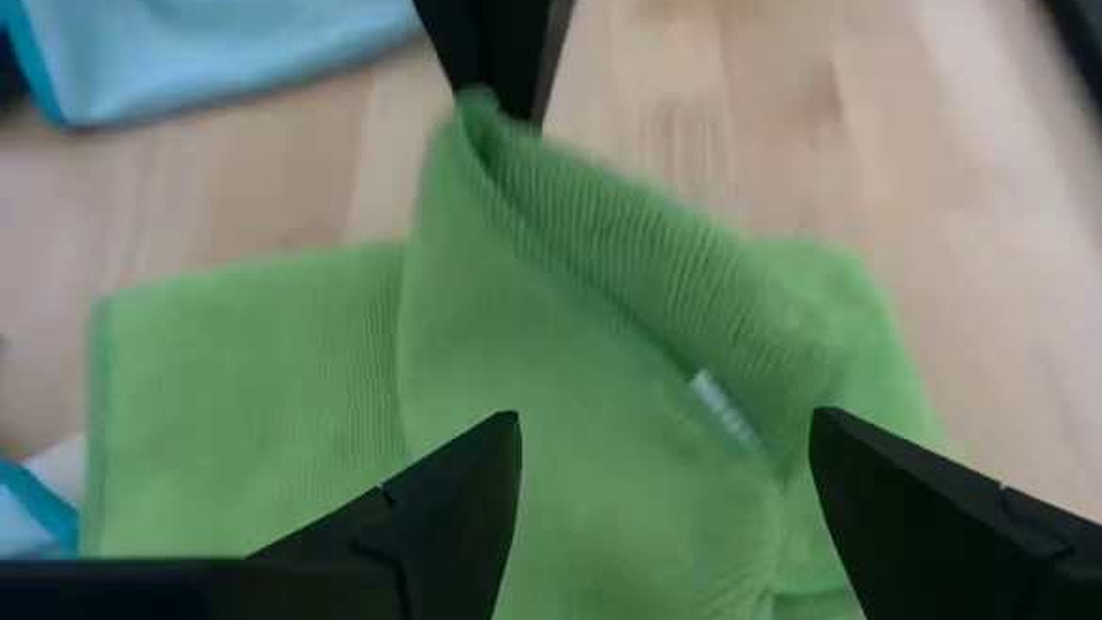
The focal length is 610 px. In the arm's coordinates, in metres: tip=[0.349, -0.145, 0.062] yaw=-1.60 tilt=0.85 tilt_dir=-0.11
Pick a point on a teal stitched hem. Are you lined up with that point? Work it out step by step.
Teal stitched hem: at (40, 72)
Where the gripper would land if lowered vertically: (637, 479)
Gap right in the picture ~ -0.191 m
Gap up in the picture ~ 0.130 m
Picture right, in the arm's axes = (cos(yaw), sin(yaw)) = (cos(-1.60), sin(-1.60)) = (-0.029, -1.000)
Picture up, in the arm's axes = (-sin(yaw), cos(yaw)) = (1.000, -0.029)
Move = gap right * picture right + gap up * picture up = -0.191 * (-0.029, -1.000) + 0.130 * (1.000, -0.029) = (0.136, 0.187) m
Goal = tip + move = (0.349, -0.145) + (0.136, 0.187) = (0.485, 0.042) m
Length of the move = sqrt(0.136**2 + 0.187**2) = 0.231 m
Lined up (within 0.02 m)? 0.231 >= 0.02, so no
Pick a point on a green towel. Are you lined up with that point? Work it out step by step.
Green towel: at (294, 370)
Where the gripper would land if lowered vertically: (637, 479)
Gap right in the picture ~ -0.090 m
Gap up in the picture ~ 0.032 m
Picture right, in the arm's axes = (cos(yaw), sin(yaw)) = (cos(-1.60), sin(-1.60)) = (-0.029, -1.000)
Picture up, in the arm's axes = (-sin(yaw), cos(yaw)) = (1.000, -0.029)
Move = gap right * picture right + gap up * picture up = -0.090 * (-0.029, -1.000) + 0.032 * (1.000, -0.029) = (0.035, 0.089) m
Goal = tip + move = (0.349, -0.145) + (0.035, 0.089) = (0.384, -0.056) m
Length of the move = sqrt(0.035**2 + 0.089**2) = 0.096 m
Lined up (within 0.02 m)? 0.096 >= 0.02, so no
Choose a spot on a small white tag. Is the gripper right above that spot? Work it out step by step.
Small white tag: at (705, 385)
Where the gripper would land if lowered vertically: (637, 479)
Gap right in the picture ~ 0.014 m
Gap up in the picture ~ 0.017 m
Picture right, in the arm's axes = (cos(yaw), sin(yaw)) = (cos(-1.60), sin(-1.60)) = (-0.029, -1.000)
Picture up, in the arm's axes = (-sin(yaw), cos(yaw)) = (1.000, -0.029)
Move = gap right * picture right + gap up * picture up = 0.014 * (-0.029, -1.000) + 0.017 * (1.000, -0.029) = (0.017, -0.014) m
Goal = tip + move = (0.349, -0.145) + (0.017, -0.014) = (0.366, -0.159) m
Length of the move = sqrt(0.017**2 + (-0.014)**2) = 0.022 m
Lined up (within 0.02 m)? 0.022 >= 0.02, so no
